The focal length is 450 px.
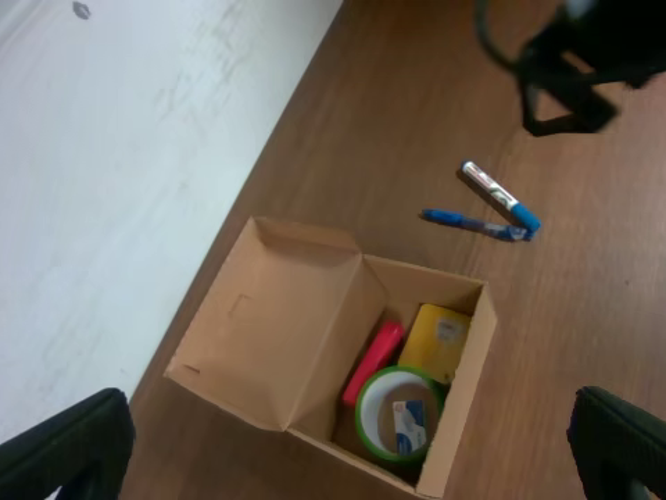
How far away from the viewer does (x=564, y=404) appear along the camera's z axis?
420 mm

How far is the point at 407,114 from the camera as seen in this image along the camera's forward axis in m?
0.699

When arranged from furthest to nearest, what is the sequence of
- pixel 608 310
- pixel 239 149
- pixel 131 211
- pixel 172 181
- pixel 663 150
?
1. pixel 239 149
2. pixel 172 181
3. pixel 131 211
4. pixel 663 150
5. pixel 608 310

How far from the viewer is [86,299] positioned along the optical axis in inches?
22.76

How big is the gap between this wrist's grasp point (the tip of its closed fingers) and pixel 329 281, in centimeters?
38.7

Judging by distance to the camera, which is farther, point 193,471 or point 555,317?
point 193,471

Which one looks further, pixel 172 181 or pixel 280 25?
pixel 280 25

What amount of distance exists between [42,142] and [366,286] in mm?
391

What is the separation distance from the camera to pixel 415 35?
2.579 ft

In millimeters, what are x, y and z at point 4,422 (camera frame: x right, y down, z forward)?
(-369, 195, 522)

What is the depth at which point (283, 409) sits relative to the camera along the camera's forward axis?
1.411ft

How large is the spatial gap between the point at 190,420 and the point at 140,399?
10.0 cm

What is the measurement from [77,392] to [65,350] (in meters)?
0.061

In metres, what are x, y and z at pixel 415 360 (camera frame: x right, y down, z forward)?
(0.090, 0.120, 0.486)

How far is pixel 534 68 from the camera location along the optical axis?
249mm

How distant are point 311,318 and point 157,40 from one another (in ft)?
1.398

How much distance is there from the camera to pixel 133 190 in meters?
0.609

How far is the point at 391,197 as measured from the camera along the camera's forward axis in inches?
24.78

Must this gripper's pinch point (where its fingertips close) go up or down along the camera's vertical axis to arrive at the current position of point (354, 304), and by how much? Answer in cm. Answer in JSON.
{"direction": "down", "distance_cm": 2.5}

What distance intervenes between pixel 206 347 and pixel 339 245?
18.5cm

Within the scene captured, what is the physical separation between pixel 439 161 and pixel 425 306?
0.739 feet

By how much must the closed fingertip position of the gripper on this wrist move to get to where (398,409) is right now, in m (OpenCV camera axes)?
(0.065, 0.132, 0.371)

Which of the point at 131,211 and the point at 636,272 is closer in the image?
the point at 636,272

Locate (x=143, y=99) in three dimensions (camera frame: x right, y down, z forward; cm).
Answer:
(-24.7, -19.7, 60.1)

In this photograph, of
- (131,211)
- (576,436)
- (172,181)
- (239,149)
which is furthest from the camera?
(239,149)

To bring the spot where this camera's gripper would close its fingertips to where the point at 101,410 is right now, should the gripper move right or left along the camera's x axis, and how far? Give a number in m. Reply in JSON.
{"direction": "left", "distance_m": 0.048}

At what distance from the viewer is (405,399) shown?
467mm
